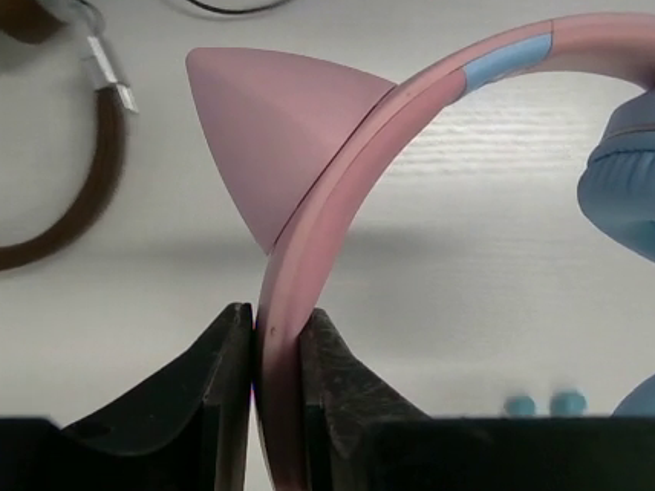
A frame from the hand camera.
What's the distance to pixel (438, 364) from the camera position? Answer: 358 mm.
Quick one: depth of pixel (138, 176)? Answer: 338 mm.
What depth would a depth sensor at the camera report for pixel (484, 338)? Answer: 361 mm.
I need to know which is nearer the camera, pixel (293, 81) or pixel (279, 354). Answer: Pixel (279, 354).
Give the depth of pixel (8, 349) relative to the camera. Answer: 329 mm.
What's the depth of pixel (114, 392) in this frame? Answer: 336 mm.
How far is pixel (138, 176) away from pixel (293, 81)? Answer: 219 mm.
